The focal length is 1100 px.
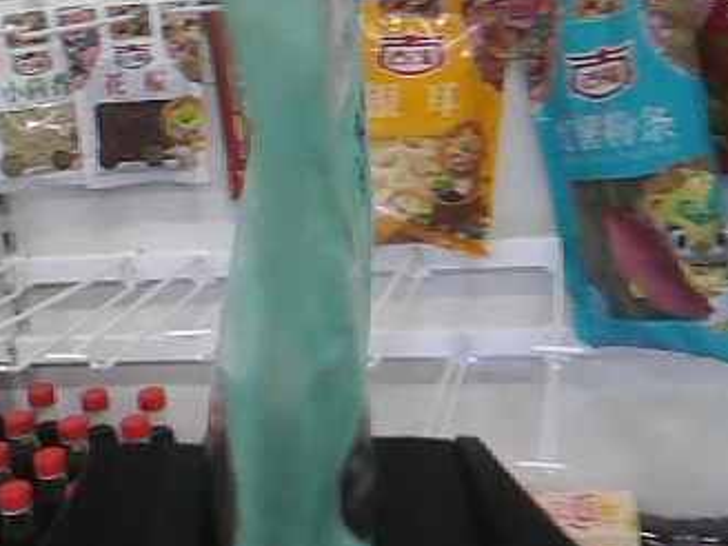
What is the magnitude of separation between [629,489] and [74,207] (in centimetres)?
67.1

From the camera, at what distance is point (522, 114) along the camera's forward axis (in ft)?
3.525

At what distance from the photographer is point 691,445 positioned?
1175mm

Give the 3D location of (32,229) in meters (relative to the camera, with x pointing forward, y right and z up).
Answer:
(1.208, -0.373, 0.048)

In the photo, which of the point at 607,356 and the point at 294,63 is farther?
the point at 607,356

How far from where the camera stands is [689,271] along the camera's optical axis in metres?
0.970

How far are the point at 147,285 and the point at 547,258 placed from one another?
0.434 m

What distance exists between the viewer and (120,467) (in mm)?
111

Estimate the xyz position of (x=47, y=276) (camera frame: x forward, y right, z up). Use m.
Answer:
(1.199, -0.352, -0.004)

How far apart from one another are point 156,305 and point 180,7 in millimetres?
343

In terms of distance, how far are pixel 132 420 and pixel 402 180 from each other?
36.2cm

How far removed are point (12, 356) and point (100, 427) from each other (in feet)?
0.461

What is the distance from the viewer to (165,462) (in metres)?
0.111

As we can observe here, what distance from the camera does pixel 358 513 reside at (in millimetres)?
91

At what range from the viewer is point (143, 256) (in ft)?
3.841

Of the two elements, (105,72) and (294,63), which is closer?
(294,63)

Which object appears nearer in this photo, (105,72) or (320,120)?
(320,120)

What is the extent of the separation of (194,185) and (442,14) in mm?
329

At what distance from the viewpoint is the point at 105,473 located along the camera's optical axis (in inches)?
4.33

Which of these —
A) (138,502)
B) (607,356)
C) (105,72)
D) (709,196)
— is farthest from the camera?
(607,356)

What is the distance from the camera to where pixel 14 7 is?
43.00 inches

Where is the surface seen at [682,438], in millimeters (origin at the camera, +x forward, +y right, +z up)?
(1174, 327, -170)

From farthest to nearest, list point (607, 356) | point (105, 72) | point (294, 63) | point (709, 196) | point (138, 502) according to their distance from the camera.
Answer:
point (607, 356), point (105, 72), point (709, 196), point (138, 502), point (294, 63)
